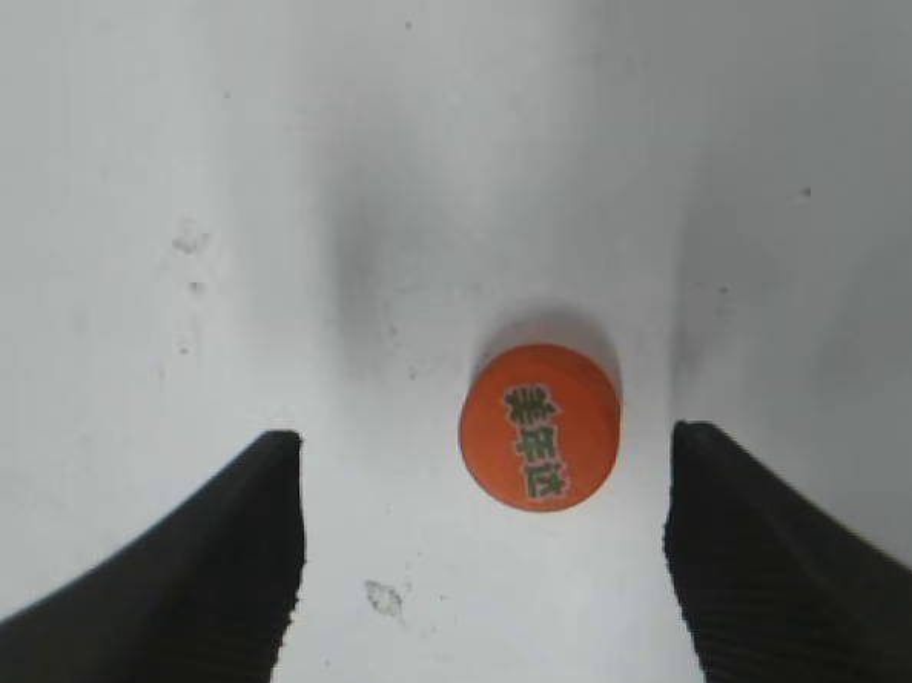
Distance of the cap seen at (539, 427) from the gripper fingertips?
0.013 m.
